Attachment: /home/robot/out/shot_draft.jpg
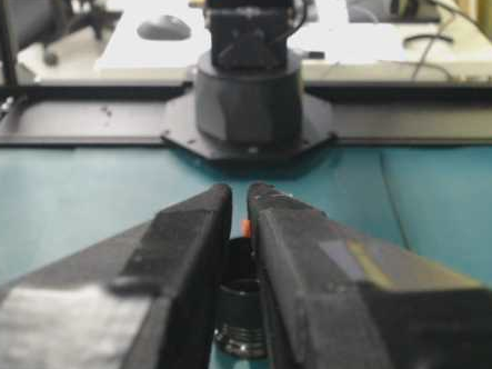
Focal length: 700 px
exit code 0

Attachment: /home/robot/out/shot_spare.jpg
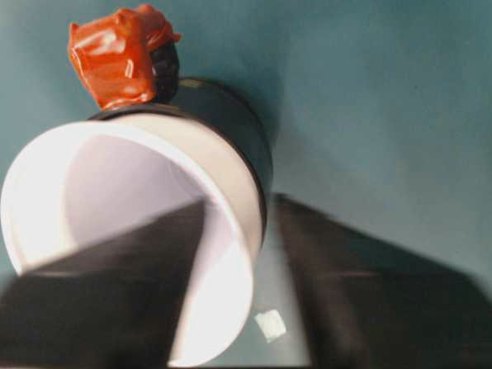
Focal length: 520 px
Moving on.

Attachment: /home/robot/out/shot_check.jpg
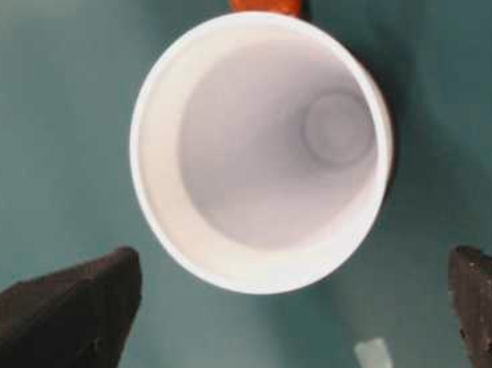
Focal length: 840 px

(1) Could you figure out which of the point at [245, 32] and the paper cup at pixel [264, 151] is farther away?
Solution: The paper cup at pixel [264, 151]
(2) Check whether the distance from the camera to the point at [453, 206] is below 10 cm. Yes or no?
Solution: No
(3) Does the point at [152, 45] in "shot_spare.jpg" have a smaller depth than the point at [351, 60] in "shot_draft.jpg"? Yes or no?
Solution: Yes
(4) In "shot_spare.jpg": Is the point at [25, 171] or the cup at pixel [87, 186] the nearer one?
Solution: The point at [25, 171]
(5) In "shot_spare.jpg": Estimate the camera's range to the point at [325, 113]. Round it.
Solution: 22 cm
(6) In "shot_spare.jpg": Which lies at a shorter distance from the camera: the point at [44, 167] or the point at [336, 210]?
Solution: The point at [44, 167]
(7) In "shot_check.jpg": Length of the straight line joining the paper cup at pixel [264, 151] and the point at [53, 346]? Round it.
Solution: 22 cm
